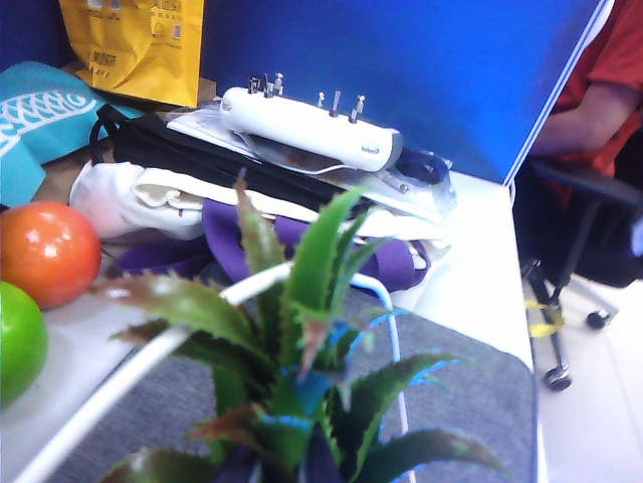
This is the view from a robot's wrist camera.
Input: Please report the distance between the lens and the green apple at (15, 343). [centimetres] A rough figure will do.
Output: roughly 28 centimetres
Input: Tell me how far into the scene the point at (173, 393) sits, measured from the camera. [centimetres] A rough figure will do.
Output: roughly 30 centimetres
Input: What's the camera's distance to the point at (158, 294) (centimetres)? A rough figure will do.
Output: roughly 8 centimetres
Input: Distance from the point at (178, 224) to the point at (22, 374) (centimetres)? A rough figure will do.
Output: roughly 14 centimetres
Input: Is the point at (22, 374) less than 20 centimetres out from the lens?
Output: no
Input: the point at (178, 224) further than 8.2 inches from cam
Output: yes
